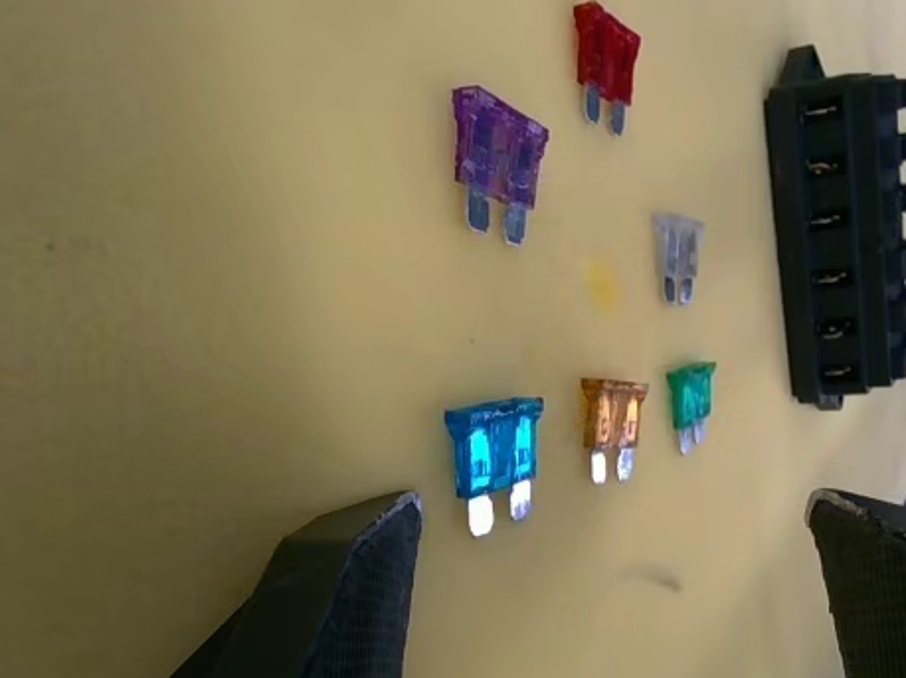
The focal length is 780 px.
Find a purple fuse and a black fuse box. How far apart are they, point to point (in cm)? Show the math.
Purple fuse: pixel (499, 147), depth ≈ 11.4 cm
Black fuse box: pixel (839, 147), depth ≈ 22.0 cm
Gap in the image plane ≈ 10.0 cm
Depth gap = 22.0 - 11.4 = 10.6 cm
Straight-line distance = √(gap in the image plane² + depth gap²) = √(10.0² + 10.6²) = 14.6 cm
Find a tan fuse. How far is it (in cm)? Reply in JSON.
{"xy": [614, 400], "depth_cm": 14.2}
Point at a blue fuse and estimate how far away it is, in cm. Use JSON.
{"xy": [495, 433], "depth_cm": 11.2}
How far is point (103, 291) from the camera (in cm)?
6.9
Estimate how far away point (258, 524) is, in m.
0.082
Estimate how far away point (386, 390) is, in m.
0.097
